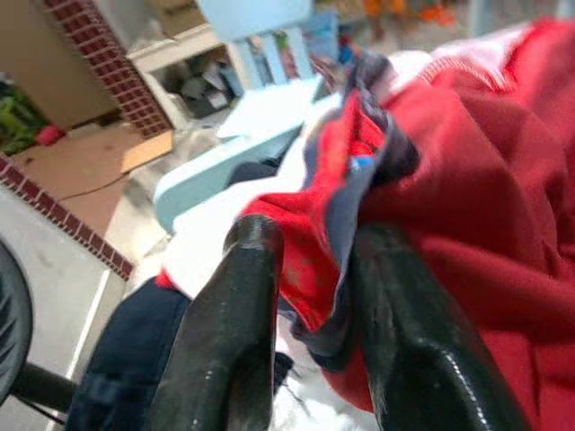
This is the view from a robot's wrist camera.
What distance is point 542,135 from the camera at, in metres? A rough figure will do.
0.11
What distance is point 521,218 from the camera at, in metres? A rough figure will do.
0.09
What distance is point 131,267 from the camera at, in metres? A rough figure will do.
1.29
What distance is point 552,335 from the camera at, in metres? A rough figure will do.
0.09
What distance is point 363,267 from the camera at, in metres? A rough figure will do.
0.08
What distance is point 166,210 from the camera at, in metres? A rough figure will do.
0.37
